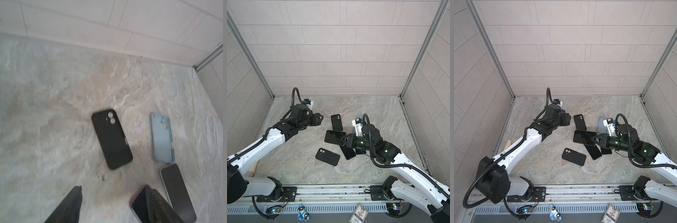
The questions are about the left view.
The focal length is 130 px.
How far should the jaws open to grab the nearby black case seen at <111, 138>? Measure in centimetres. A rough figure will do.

Approximately 8 cm.

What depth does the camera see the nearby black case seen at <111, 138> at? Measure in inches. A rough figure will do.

Approximately 13 in.

